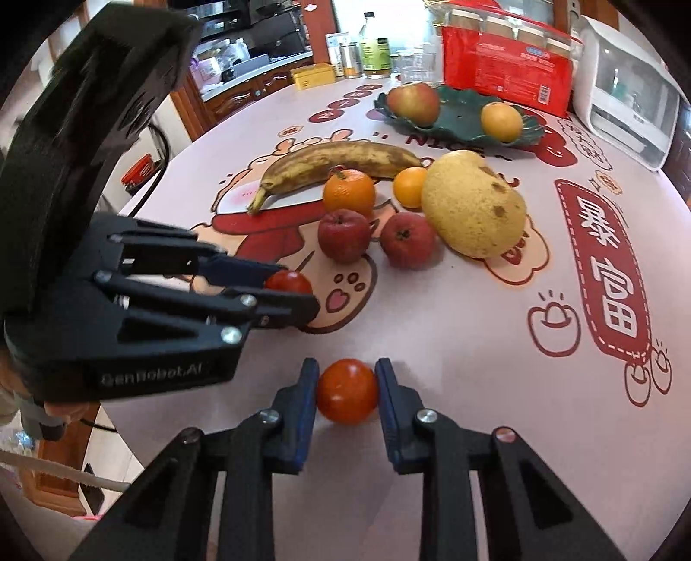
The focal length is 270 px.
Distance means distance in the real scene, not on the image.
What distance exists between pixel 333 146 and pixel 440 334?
0.583 feet

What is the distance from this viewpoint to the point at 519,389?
0.114 meters

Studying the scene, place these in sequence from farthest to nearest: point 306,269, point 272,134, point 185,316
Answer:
1. point 272,134
2. point 306,269
3. point 185,316

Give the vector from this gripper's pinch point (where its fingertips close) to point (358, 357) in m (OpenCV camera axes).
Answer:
(0.005, -0.004, 0.011)

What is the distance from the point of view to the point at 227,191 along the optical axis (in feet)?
0.845

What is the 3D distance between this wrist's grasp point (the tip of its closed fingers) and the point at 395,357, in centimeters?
2.6

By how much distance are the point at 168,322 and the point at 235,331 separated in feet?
0.077

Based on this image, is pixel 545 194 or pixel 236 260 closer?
pixel 236 260

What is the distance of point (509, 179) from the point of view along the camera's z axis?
0.672 feet

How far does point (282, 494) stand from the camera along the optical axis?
10.5 centimetres

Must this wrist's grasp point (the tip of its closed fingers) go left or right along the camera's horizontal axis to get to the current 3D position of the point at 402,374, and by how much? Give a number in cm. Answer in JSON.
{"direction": "right", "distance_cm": 2.8}

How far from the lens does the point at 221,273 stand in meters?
0.134

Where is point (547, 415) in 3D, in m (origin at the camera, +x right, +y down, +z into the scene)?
(0.110, 0.065, 0.102)

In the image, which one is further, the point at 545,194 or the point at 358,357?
the point at 545,194

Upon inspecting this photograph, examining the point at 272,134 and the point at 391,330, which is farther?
the point at 272,134

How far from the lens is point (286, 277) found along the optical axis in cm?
14.5

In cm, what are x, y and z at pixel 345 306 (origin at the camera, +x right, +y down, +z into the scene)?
(-0.1, 0.6, 15.8)

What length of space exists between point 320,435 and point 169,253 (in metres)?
0.123

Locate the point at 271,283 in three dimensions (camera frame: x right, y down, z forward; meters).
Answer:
(-0.043, -0.008, 0.147)

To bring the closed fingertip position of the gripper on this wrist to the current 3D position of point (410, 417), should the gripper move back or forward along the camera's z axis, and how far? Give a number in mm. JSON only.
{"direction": "back", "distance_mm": 49}

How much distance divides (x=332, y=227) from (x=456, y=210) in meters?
0.074

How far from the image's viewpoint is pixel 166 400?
0.141 meters

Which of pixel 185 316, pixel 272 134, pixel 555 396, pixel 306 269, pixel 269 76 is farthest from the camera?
pixel 269 76

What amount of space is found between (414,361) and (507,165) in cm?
23.8

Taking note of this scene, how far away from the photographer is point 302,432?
2.95 inches

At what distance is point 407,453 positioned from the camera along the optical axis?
0.217 ft
